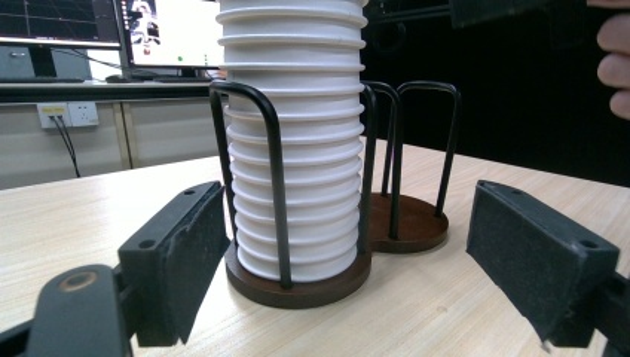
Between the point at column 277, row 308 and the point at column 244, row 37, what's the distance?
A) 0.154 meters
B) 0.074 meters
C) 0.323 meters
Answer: A
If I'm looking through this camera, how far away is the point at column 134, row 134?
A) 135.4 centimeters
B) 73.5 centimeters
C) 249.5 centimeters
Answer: A
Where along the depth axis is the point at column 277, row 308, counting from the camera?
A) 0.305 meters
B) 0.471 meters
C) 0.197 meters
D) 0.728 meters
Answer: C
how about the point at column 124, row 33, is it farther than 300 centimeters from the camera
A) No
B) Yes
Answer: A
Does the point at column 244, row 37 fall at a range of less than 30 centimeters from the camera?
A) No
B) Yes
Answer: B
